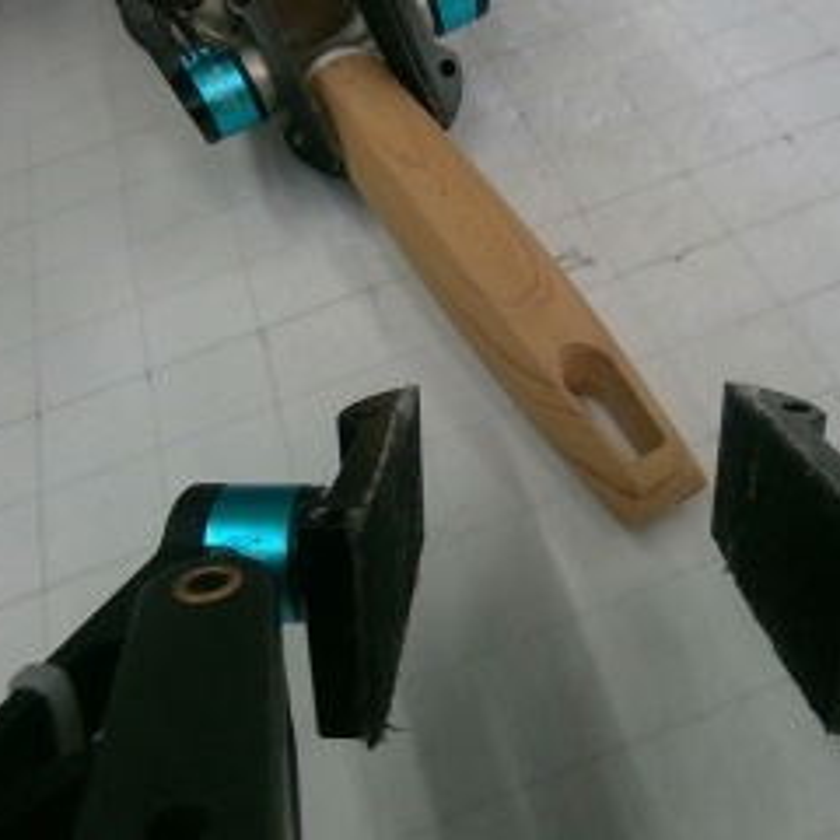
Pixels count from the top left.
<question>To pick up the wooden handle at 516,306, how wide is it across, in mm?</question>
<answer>20 millimetres.</answer>
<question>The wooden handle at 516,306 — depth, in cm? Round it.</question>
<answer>13 centimetres.</answer>
